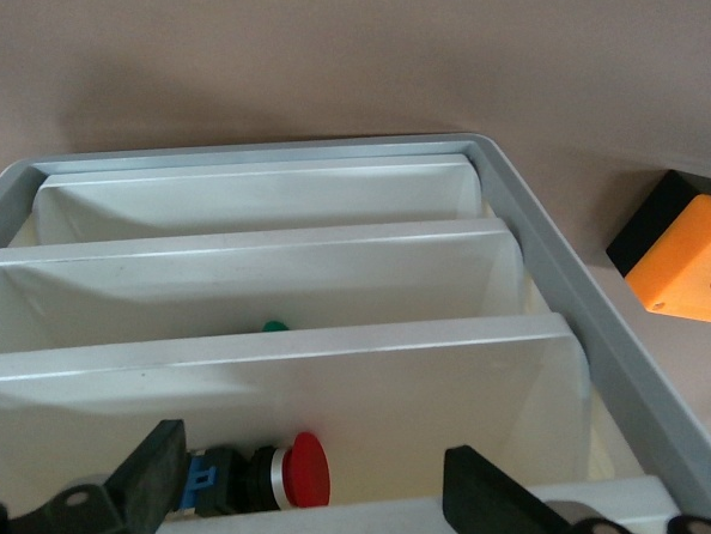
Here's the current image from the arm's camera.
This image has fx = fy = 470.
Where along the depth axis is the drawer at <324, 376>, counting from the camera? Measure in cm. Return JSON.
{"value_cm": 18.3}
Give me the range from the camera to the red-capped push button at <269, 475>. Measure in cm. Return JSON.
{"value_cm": 20.6}
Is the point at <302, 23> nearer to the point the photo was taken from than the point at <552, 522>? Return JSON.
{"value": false}
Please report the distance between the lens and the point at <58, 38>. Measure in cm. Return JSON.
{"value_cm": 24.0}
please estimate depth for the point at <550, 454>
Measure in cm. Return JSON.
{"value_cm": 18.9}
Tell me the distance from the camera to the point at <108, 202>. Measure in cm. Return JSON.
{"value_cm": 27.1}
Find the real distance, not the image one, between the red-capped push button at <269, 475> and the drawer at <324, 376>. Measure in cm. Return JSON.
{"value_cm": 6.2}
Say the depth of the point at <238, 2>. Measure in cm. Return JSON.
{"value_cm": 23.5}
